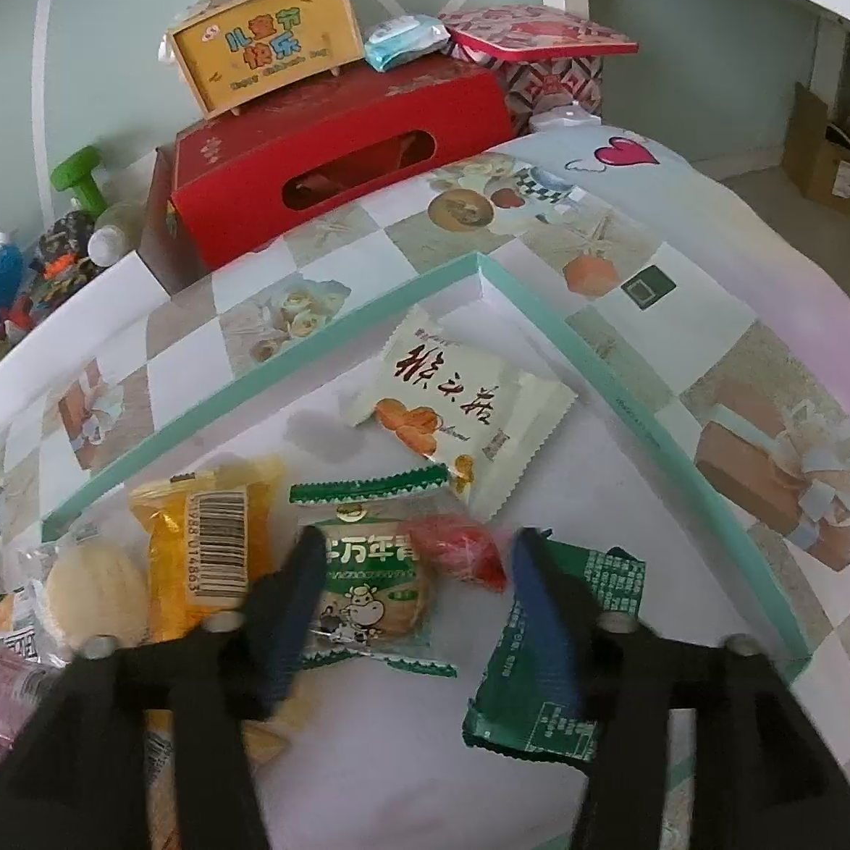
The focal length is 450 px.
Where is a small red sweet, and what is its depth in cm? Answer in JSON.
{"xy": [459, 550], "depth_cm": 14.9}
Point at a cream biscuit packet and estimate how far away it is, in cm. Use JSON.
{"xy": [459, 409], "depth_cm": 18.0}
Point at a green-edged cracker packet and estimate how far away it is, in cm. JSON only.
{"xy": [372, 590], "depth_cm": 14.6}
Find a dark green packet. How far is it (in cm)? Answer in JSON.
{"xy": [520, 691], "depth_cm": 11.7}
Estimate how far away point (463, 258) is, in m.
0.21
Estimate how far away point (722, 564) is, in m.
0.13
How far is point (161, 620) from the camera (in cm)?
13.3
